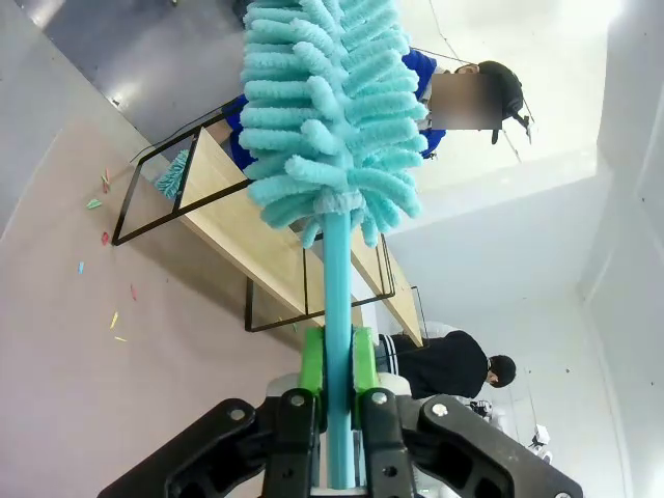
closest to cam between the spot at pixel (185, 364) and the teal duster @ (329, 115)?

The teal duster @ (329, 115)

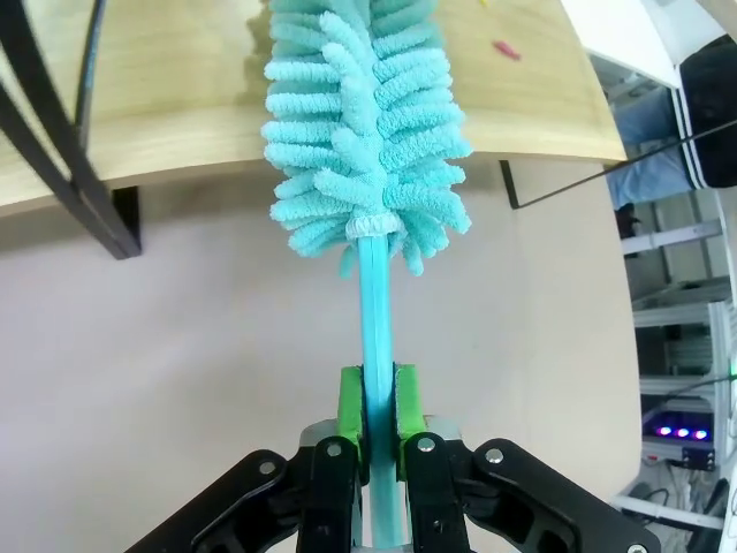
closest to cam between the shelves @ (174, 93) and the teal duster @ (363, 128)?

The teal duster

